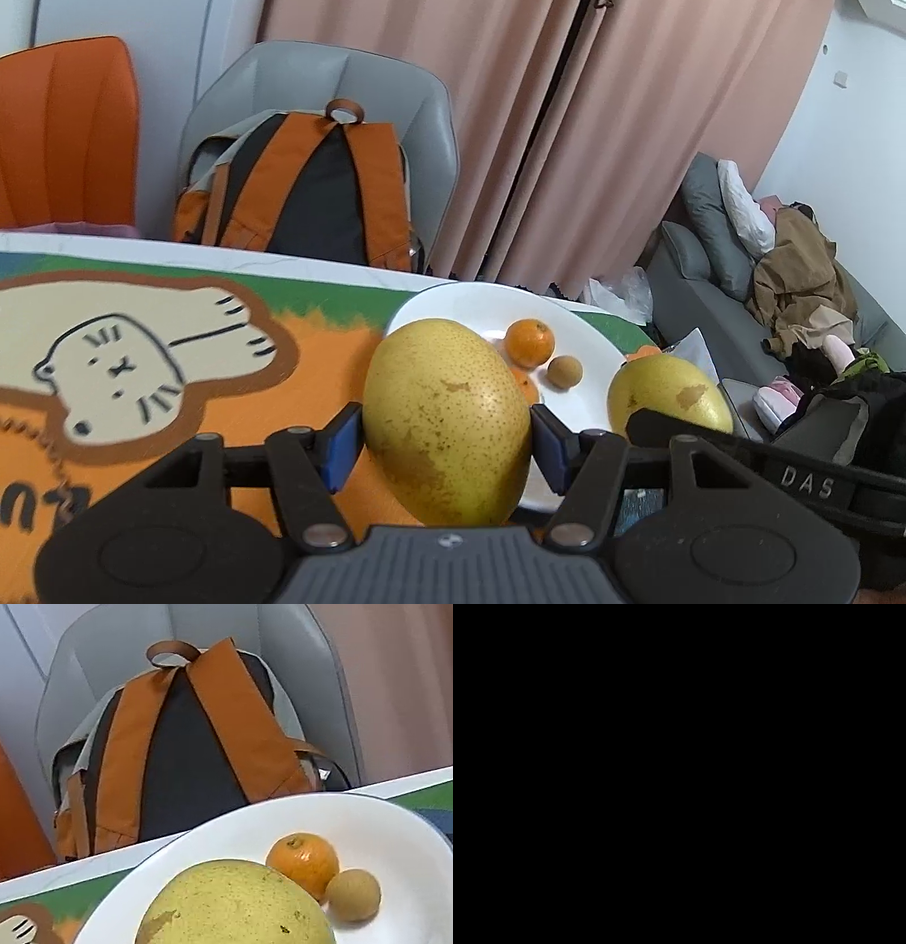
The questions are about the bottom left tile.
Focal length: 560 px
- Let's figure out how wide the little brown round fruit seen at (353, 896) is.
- About 1.1in across.
